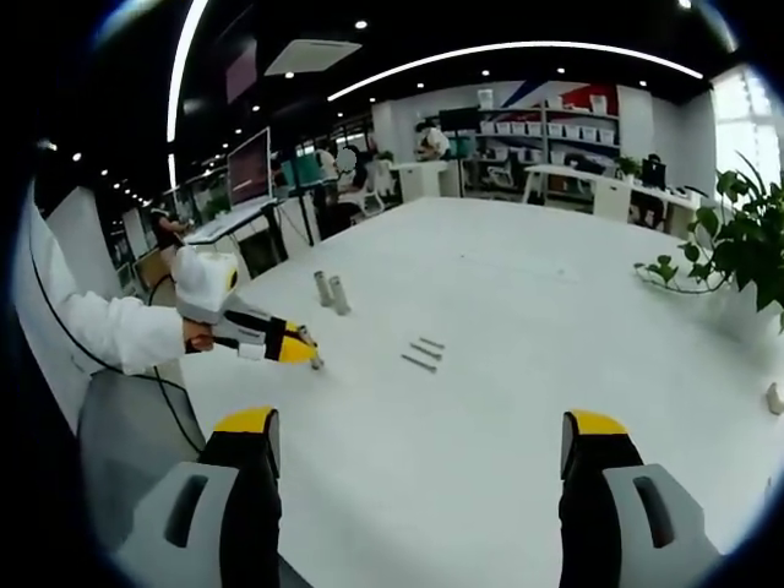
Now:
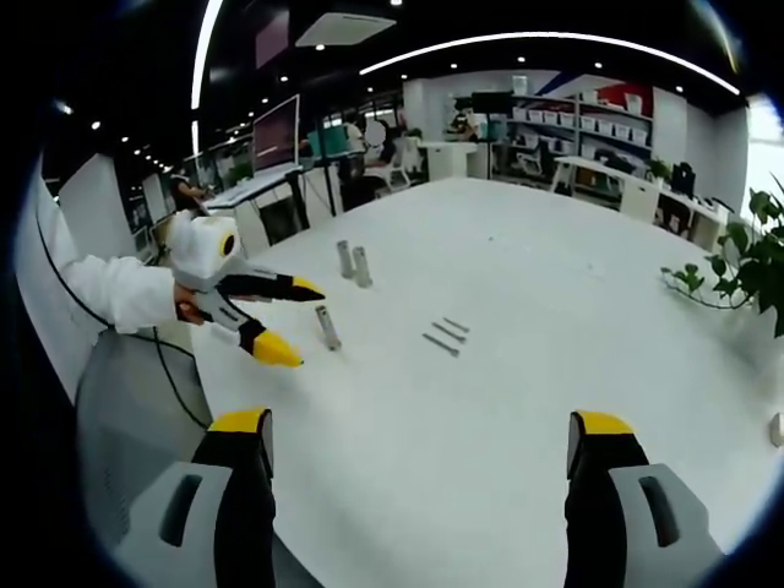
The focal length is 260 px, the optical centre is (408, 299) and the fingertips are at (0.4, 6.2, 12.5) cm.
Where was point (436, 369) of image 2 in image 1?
[416, 387]
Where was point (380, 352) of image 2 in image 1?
[362, 374]
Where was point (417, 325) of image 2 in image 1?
[395, 346]
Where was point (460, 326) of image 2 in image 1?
[436, 344]
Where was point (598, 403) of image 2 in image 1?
[588, 403]
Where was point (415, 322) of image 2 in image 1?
[394, 344]
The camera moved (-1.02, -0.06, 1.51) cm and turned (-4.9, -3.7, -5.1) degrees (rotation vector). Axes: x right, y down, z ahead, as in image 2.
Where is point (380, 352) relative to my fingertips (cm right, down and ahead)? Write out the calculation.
Match in image 1: (362, 374)
Lens distortion: small
Corrected for the turn = (362, 374) rotated by (4.9, 3.7, 5.1) degrees = (375, 346)
Shift in y = 346 - 352 = -6 px, too small to triangulate
Depth by eye ~ 30.9 cm
Right of the camera = (x - centre x) * depth / focal length = (380 - 408) * 30.9 / 260 = -3.3 cm
Down from the camera = (y - centre y) * depth / focal length = (352 - 299) * 30.9 / 260 = 6.3 cm
Offset = (right, down, depth) - fingertips = (-3.3, 6.3, 30.9) - (0.4, 6.2, 12.5) = (-3.7, 0.1, 18.4) cm
If I closed now, would that point be between the fingertips? no
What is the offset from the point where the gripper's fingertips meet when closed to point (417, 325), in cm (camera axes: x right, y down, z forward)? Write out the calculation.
Match in image 1: (395, 346)
Lens distortion: small
Corrected for the turn = (395, 346) rotated by (4.9, 3.7, 5.1) degrees = (409, 323)
Shift in x = 409 - 417 = -8 px, too small to triangulate
Depth by eye ~ 34.1 cm
Right of the camera = (x - centre x) * depth / focal length = (417 - 408) * 34.1 / 260 = 1.2 cm
Down from the camera = (y - centre y) * depth / focal length = (325 - 299) * 34.1 / 260 = 3.4 cm
Offset = (right, down, depth) - fingertips = (1.2, 3.4, 34.1) - (0.4, 6.2, 12.5) = (0.8, -2.8, 21.6) cm
If I closed now, would that point be between the fingertips? no
